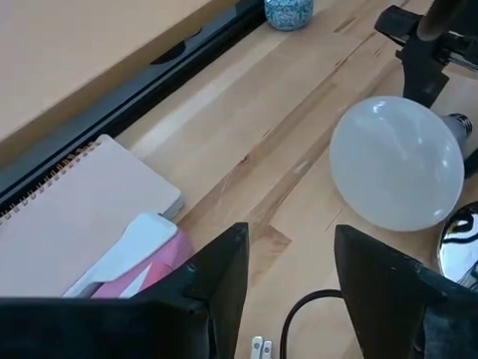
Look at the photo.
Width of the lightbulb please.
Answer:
87 millimetres
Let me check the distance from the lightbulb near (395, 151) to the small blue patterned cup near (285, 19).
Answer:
272 millimetres
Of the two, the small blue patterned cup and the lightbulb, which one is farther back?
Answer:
The small blue patterned cup
